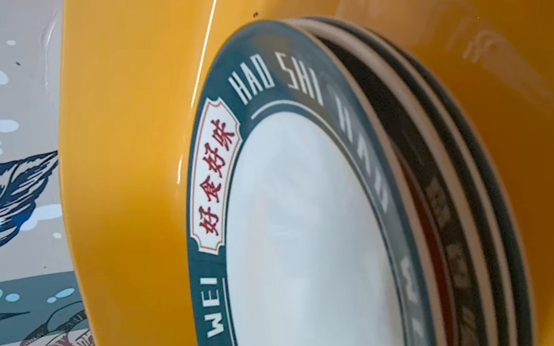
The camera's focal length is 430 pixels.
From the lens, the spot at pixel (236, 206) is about 19.3 centimetres away.
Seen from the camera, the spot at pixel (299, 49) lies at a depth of 11.4 centimetres.
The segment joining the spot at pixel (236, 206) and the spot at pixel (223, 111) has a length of 3.7 centimetres.
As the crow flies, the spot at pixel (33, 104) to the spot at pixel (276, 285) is 30.9 centimetres.
